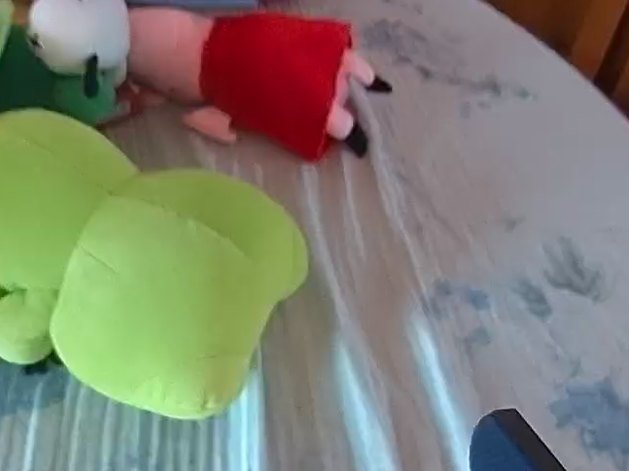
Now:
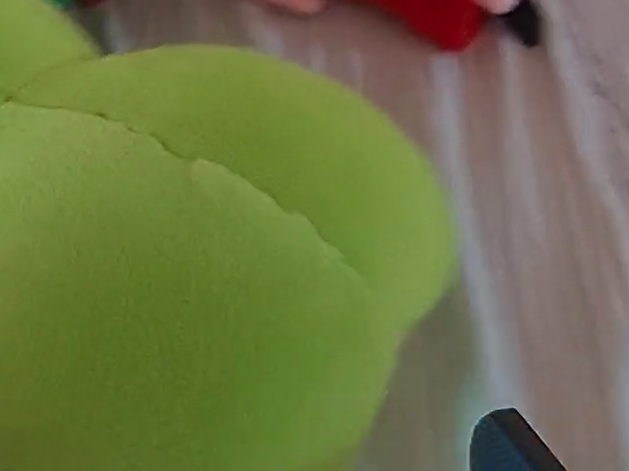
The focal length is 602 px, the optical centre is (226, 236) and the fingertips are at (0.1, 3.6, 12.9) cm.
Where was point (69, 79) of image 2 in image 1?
[135, 184]
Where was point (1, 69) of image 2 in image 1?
[105, 180]
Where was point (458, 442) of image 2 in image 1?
[331, 354]
